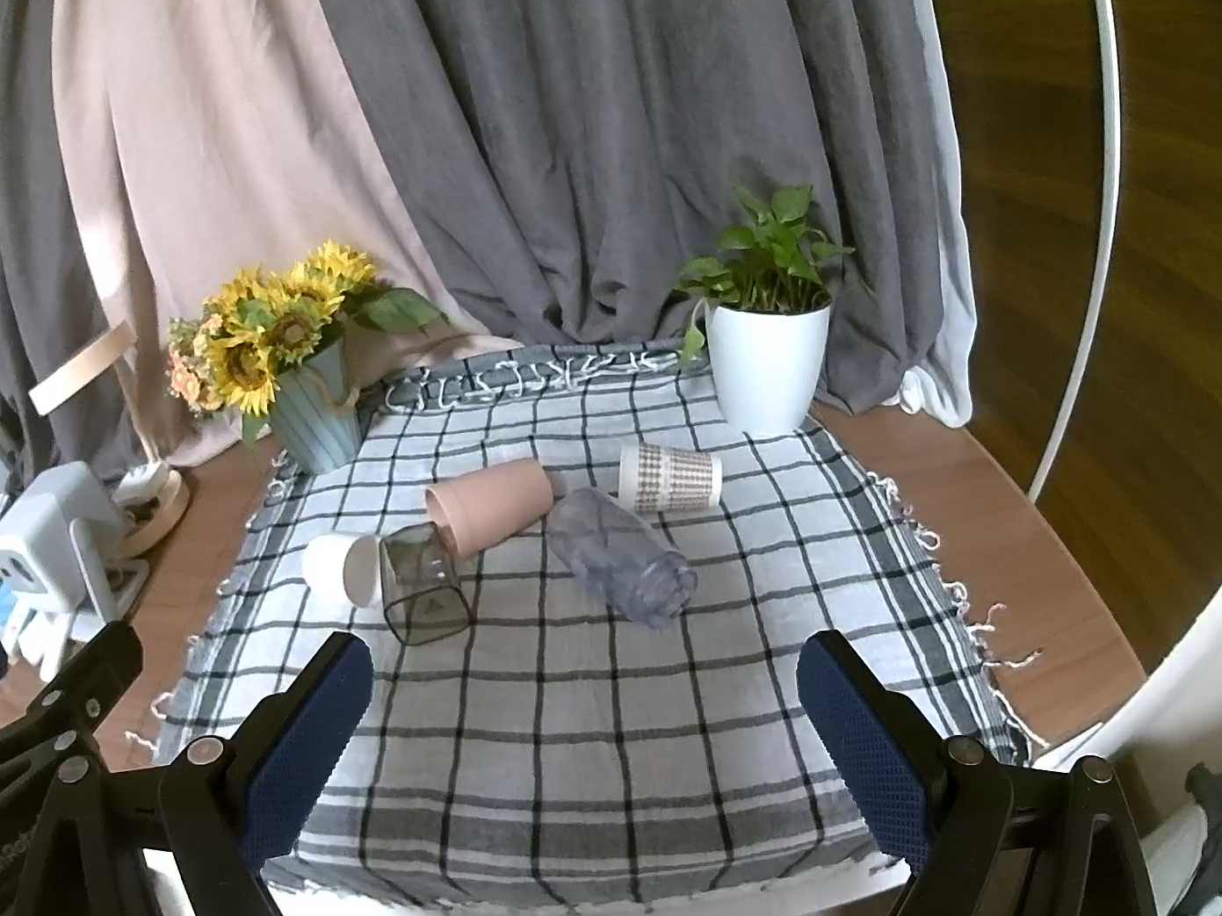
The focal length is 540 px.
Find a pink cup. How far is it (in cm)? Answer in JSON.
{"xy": [480, 508], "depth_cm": 47.1}
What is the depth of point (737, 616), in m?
0.411
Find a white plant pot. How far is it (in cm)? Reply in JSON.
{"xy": [769, 361], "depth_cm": 52.7}
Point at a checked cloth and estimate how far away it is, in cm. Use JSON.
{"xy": [568, 753], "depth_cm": 33.8}
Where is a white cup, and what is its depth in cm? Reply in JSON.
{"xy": [339, 563], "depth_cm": 42.7}
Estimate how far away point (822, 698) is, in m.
0.095
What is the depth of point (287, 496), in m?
0.621
